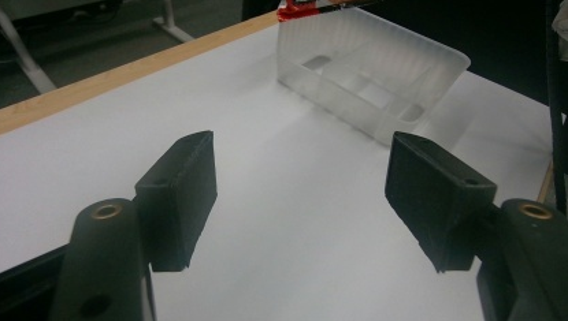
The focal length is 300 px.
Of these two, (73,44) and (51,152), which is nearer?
(51,152)

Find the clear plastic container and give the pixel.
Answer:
(375, 79)

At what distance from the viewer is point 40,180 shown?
30.1 cm

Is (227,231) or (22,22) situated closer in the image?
(227,231)

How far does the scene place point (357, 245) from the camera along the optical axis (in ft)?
0.964

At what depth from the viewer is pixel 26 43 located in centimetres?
154.2

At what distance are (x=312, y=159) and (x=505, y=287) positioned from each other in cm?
30.3

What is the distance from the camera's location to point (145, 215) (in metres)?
0.073

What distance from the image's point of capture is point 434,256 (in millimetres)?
83

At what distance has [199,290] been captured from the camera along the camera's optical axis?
24.9cm

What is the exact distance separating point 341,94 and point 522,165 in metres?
0.265

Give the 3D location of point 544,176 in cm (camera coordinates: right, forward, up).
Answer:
(34.5, 39.2, -2.2)

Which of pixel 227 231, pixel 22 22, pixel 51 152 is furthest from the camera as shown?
pixel 22 22

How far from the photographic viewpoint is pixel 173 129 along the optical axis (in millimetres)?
372

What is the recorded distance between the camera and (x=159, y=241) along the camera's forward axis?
76 mm

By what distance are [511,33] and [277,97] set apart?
424 mm

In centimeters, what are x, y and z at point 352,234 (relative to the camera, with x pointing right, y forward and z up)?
(6.9, 30.1, -7.5)

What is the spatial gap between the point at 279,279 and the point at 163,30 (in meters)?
1.890
